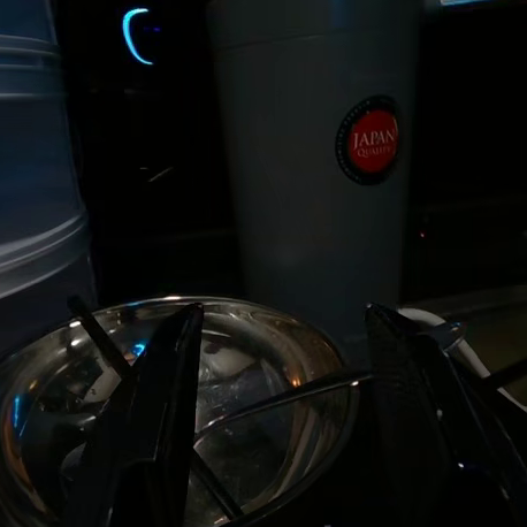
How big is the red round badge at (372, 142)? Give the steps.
Real size ≈ 3.4 cm
Endpoints: (372, 111), (372, 173)
Apparent size = 173 − 111 = 62 px
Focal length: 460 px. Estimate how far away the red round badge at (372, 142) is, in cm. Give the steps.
Distance from the camera = focal length × real size / apparent size = 460 × 3.4 / 62 = 25.2 cm
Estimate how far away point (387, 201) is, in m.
0.279
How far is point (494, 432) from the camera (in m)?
0.069
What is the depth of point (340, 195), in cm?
26.5
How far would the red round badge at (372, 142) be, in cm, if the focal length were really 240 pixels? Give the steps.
Distance from the camera = focal length × real size / apparent size = 240 × 3.4 / 62 = 13.2 cm
